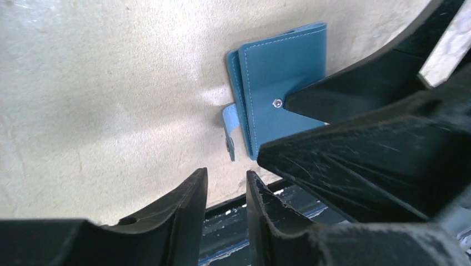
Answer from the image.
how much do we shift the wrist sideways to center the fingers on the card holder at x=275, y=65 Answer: 3.5 centimetres right
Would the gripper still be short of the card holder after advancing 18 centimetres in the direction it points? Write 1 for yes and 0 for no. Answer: 0
